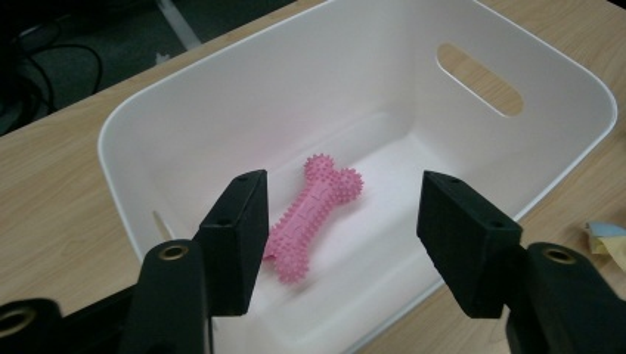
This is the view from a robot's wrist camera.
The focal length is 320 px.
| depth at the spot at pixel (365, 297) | 0.266 m. |
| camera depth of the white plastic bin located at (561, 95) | 0.203 m. |
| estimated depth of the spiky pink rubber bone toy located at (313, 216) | 0.272 m. |
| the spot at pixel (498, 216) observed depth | 0.076 m. |
